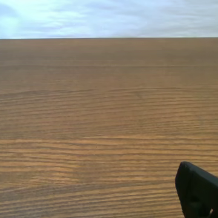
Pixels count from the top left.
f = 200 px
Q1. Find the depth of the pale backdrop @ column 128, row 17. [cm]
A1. 57.4 centimeters

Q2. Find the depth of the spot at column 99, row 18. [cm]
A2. 56.1 centimeters

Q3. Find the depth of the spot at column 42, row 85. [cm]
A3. 38.0 centimeters

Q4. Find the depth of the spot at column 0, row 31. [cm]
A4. 52.6 centimeters

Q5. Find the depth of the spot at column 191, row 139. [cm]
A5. 31.4 centimeters

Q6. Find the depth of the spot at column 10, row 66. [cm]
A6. 42.4 centimeters

